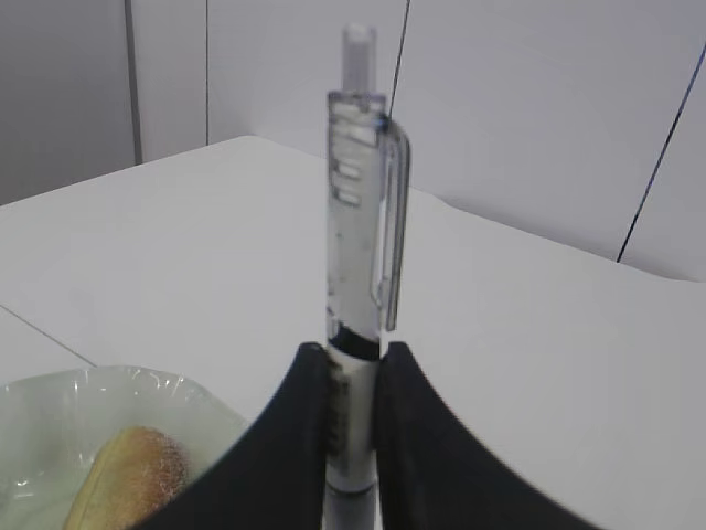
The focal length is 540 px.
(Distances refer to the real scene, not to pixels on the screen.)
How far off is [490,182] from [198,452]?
0.63 metres

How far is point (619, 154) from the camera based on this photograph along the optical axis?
29.22 inches

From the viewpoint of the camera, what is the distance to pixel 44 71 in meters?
1.03

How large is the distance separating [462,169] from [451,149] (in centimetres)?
3.6

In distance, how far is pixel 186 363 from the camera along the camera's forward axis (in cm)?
48.7

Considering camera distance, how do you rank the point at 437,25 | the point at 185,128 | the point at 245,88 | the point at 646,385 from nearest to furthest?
the point at 646,385 < the point at 437,25 < the point at 245,88 < the point at 185,128

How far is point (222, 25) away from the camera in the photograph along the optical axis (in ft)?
3.30

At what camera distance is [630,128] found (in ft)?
2.37

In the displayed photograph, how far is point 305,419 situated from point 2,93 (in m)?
1.14

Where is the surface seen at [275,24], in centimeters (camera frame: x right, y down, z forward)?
(-13.9, -38.0, 94.5)

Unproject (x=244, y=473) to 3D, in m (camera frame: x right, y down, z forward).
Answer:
(-0.015, 0.030, 0.071)

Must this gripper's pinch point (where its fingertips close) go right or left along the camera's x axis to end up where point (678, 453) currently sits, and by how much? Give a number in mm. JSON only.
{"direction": "right", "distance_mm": 278}

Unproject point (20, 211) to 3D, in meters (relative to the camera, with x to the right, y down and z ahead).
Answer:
(-0.429, -0.041, 0.699)

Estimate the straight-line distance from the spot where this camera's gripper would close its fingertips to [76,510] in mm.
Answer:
260

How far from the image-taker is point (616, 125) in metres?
0.73

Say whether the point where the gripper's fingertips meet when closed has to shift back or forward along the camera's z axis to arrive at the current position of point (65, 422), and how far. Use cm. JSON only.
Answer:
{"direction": "forward", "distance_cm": 25.7}

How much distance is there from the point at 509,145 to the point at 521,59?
0.12 m

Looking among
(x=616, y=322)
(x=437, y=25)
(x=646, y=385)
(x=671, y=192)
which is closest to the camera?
(x=646, y=385)

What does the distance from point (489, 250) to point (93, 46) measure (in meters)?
0.87

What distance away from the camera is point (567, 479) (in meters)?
0.43

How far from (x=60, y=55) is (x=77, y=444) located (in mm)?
902

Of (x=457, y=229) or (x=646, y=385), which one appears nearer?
(x=646, y=385)

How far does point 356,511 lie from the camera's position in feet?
0.38

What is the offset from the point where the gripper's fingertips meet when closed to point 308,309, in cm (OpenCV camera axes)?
(-4.9, 4.5, 46.0)

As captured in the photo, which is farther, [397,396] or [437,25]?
[437,25]

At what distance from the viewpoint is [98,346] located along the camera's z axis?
49.6 centimetres

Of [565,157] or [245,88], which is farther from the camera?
[245,88]
